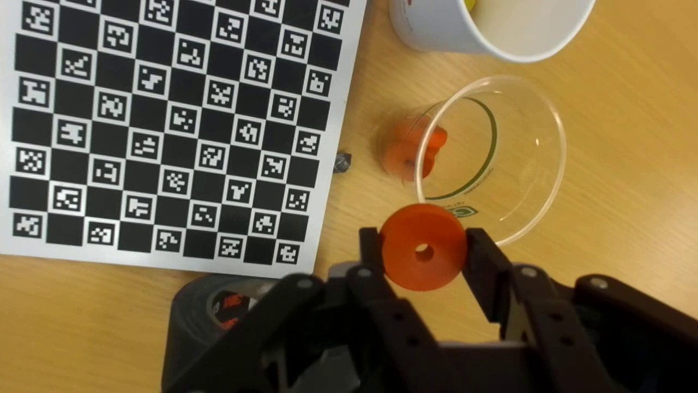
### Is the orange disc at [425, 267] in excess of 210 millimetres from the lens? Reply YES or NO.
NO

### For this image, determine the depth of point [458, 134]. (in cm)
32

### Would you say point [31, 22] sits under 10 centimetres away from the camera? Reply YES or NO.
NO

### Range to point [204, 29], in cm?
24

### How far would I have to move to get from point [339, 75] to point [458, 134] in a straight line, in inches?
4

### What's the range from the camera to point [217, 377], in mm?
83

